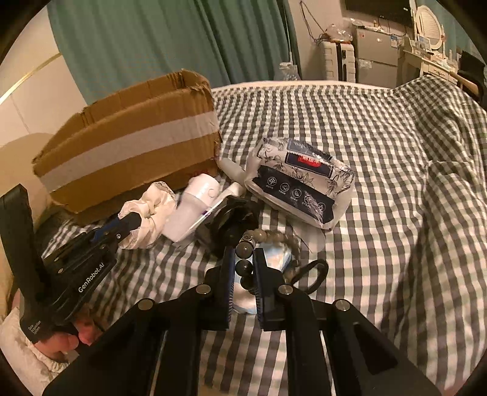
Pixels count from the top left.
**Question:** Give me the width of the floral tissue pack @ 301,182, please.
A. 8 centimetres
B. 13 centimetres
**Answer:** A. 8 centimetres

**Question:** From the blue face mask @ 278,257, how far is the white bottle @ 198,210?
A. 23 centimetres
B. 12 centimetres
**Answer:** B. 12 centimetres

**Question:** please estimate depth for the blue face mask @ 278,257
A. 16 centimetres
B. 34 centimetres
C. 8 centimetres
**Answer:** A. 16 centimetres

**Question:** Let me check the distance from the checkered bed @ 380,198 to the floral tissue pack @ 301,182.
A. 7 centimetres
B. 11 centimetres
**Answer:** B. 11 centimetres

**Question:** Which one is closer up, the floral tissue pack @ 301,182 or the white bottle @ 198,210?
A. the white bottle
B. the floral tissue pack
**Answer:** B. the floral tissue pack

